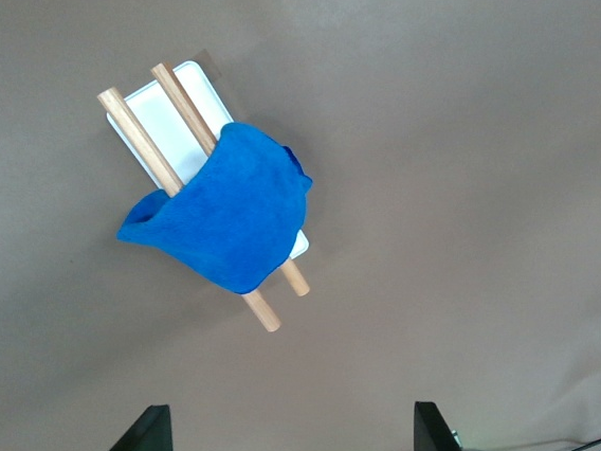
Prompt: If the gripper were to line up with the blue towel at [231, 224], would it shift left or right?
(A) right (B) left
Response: B

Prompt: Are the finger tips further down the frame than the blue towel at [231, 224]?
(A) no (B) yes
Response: B

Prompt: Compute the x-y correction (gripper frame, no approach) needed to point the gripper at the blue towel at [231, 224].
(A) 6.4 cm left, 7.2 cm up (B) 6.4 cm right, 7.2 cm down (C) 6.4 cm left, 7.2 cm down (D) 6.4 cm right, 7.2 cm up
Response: A

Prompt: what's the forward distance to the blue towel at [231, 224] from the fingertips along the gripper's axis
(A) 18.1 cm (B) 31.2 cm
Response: A

